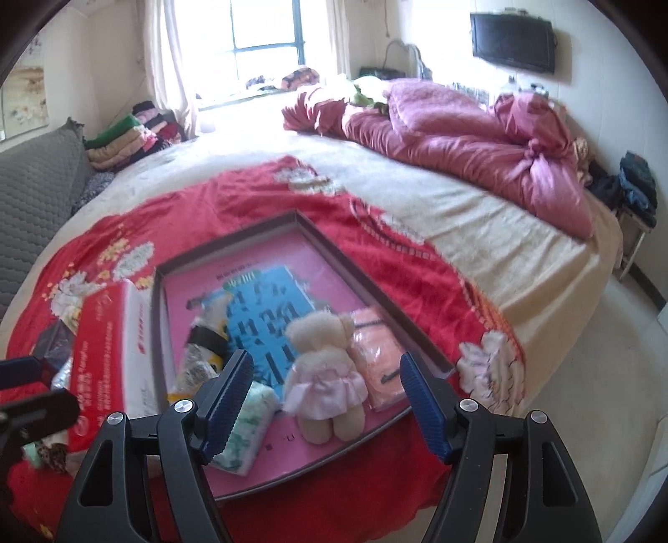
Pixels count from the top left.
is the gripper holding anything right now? no, the jaws are open and there's nothing gripped between them.
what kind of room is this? it looks like a bedroom, with a big bed taking up most of the view.
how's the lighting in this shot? it's bright, with the window blown out by daylight and a bit of haze over the picture.
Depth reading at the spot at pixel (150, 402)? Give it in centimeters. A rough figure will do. 15
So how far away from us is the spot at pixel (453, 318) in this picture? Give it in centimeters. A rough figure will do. 24
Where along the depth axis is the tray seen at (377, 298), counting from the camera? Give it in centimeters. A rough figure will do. 25
